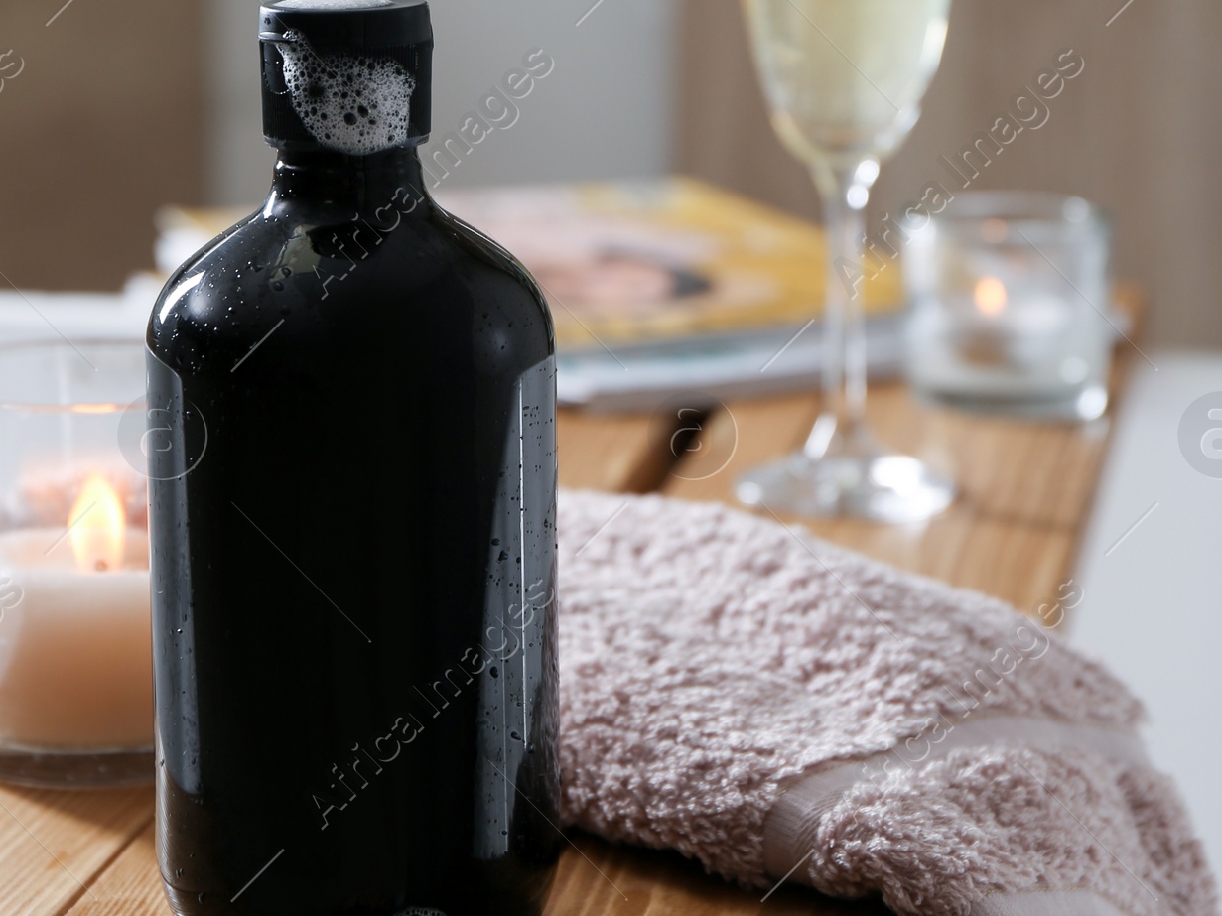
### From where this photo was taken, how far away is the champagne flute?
The champagne flute sits about 35.8 inches away.

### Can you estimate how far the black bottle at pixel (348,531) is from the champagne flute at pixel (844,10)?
It comes to 14.4 inches.

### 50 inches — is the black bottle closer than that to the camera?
Yes.

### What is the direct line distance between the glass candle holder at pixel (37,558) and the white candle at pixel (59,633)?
Roughly 0.7 inches.

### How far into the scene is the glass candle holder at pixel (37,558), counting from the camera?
Roughly 26.9 inches.

